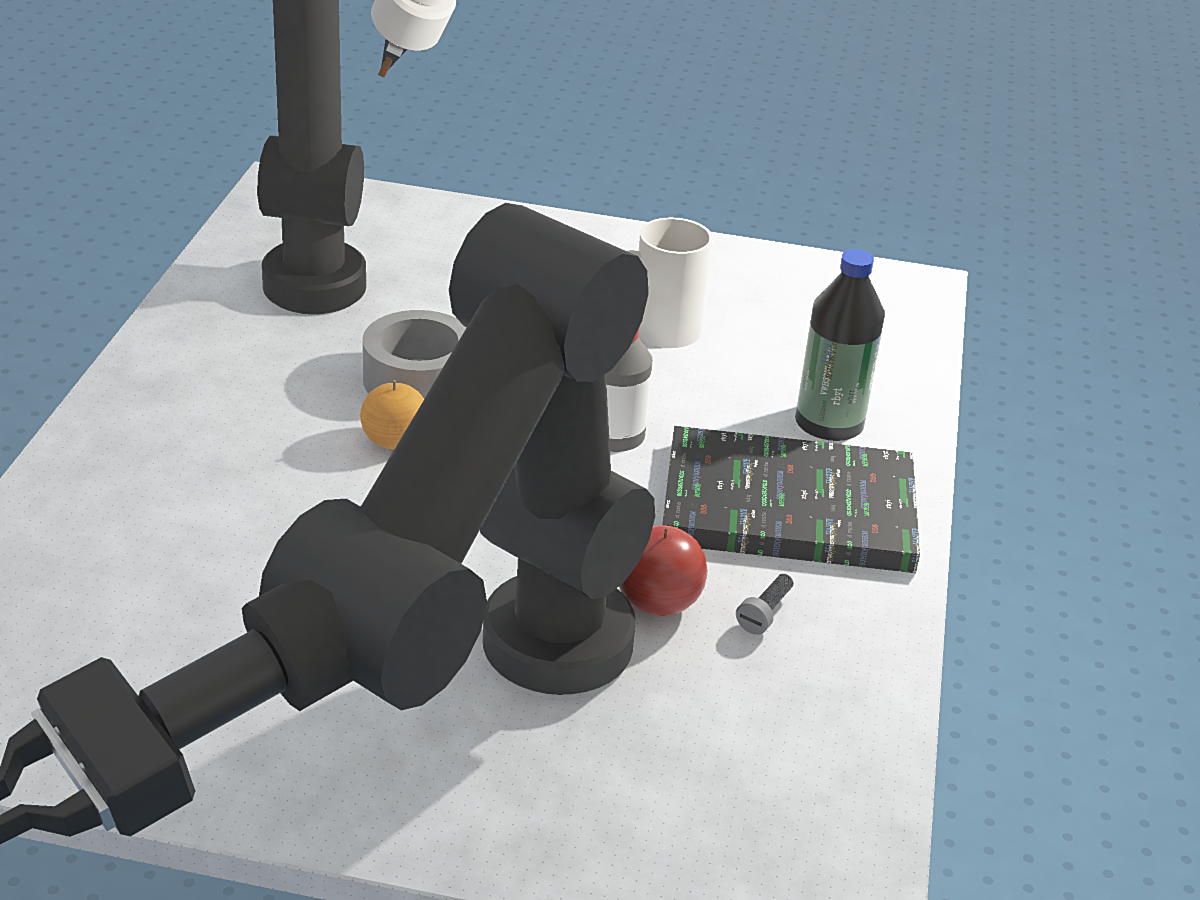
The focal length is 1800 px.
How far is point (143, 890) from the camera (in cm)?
208.4
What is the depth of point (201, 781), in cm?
132.9
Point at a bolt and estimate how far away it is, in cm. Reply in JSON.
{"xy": [762, 606], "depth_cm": 148.8}
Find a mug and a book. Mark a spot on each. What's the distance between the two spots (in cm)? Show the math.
Mug: at (674, 280), depth ≈ 180.8 cm
Book: at (794, 498), depth ≈ 162.4 cm
Difference across the image ≈ 23.6 cm
Depth difference = 180.8 - 162.4 = 18.4 cm
Straight-line distance = √(difference across the image² + depth difference²) = √(23.6² + 18.4²) = 29.9 cm
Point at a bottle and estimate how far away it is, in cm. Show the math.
Location: (841, 352)
Edges: (827, 439), (858, 249)
Apparent span = √((858 - 827)² + (439 - 249)²) = 193 px
Actual span ≈ 19.1 cm
Distance from the camera = focal length · actual span / apparent span = 1800 · 19.1 / 193 = 178.1 cm
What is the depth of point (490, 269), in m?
1.212
